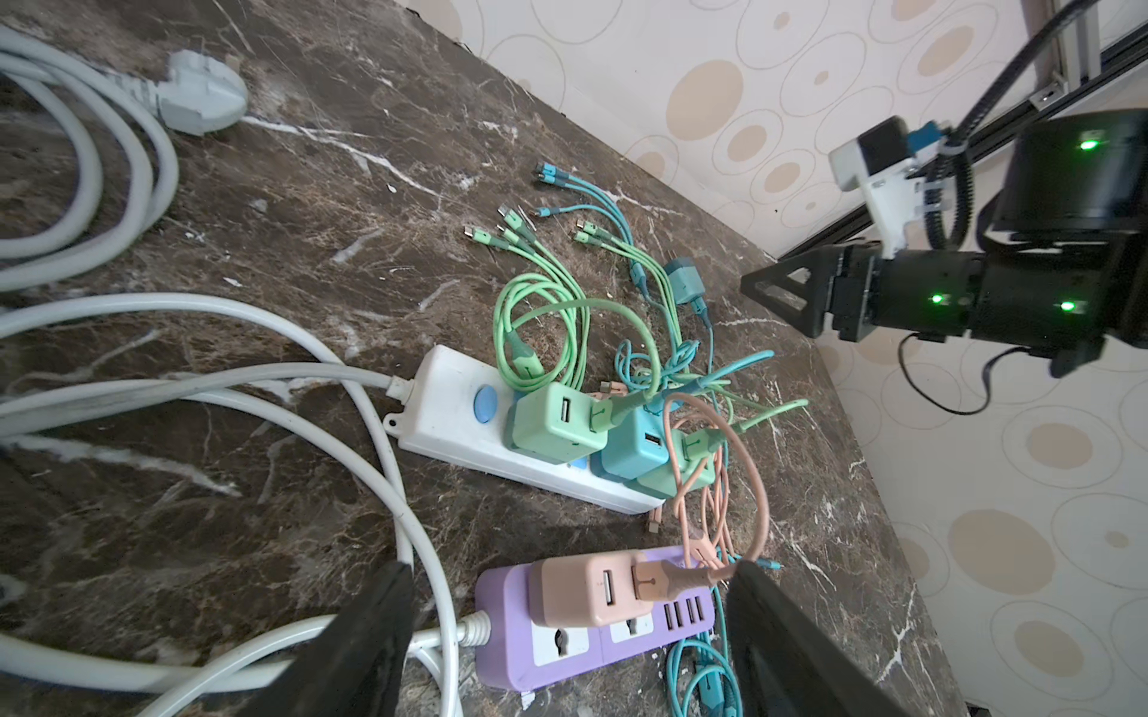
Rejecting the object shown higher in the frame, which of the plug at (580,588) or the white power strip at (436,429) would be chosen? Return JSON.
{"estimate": "the plug"}
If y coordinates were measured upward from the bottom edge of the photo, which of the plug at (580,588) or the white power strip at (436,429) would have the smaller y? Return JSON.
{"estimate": "the plug"}
